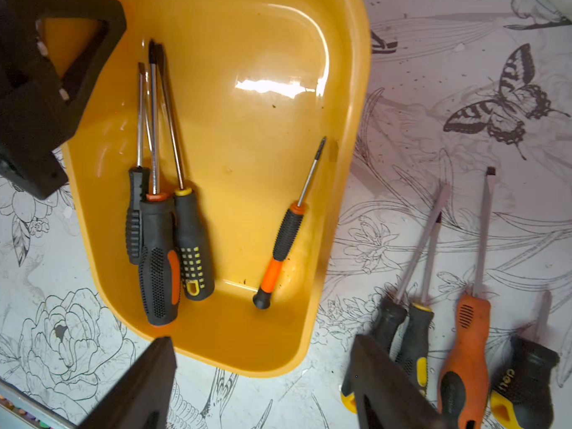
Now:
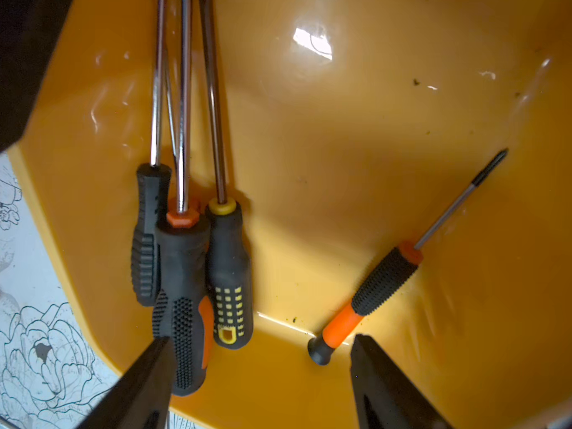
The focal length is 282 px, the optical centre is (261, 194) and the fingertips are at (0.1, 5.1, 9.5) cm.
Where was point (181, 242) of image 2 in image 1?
[154, 208]
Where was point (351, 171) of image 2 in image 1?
[253, 162]
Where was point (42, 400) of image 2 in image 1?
[58, 375]
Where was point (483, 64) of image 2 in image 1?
[300, 95]
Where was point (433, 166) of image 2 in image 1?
[295, 153]
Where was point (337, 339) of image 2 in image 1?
[270, 285]
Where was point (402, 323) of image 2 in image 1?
[305, 263]
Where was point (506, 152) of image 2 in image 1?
[325, 138]
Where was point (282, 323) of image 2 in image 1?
[235, 285]
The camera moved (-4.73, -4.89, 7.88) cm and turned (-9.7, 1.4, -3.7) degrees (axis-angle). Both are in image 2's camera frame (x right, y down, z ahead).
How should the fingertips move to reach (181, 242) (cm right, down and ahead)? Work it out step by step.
Match in image 1: (154, 208)
Lens distortion: small
Corrected for the turn = (154, 208) rotated by (9.7, -1.4, 3.7) degrees = (146, 153)
Disparity in y = 153 - 242 = -89 px
Pixels from centre = 153 - 194 = -41 px
Depth = (focal length · move down - pixels from centre · move ahead) / disparity = (282 · (-4.89) - (-41) · 7.88) / (-89) = (-1378.98 - (-323.08)) / (-89) = -1055.9 / (-89) = 11.9 cm
Right of the camera = (x - centre x) · depth / focal length = (181 - 261) · 11.9 / 282 = -3.4 cm
Down from the camera = (y - centre y) · depth / focal length = (242 - 194) · 11.9 / 282 = 2.0 cm
From the fingertips = (right, down, depth) - fingertips = (-3.4, 2.0, 11.9) - (0.1, 5.1, 9.5) = (-3.5, -3.1, 2.4) cm
Between the fingers? no
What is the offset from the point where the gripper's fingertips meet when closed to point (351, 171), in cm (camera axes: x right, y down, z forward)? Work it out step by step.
Match in image 1: (253, 162)
Lens distortion: small
Corrected for the turn = (253, 162) rotated by (9.7, -1.4, 3.7) degrees = (249, 111)
Disparity in x = 249 - 351 = -102 px
Pixels from centre = 249 - 261 = -12 px
Depth = (focal length · move right - pixels from centre · move ahead) / disparity = (282 · (-4.73) - (-12) · 7.88) / (-102) = (-1333.86 - (-94.56)) / (-102) = -1239.3 / (-102) = 12.2 cm
Right of the camera = (x - centre x) · depth / focal length = (351 - 261) · 12.2 / 282 = 3.9 cm
Down from the camera = (y - centre y) · depth / focal length = (171 - 194) · 12.2 / 282 = -1.0 cm
From the fingertips = (right, down, depth) - fingertips = (3.9, -1.0, 12.2) - (0.1, 5.1, 9.5) = (3.8, -6.1, 2.7) cm
Between the fingers? no
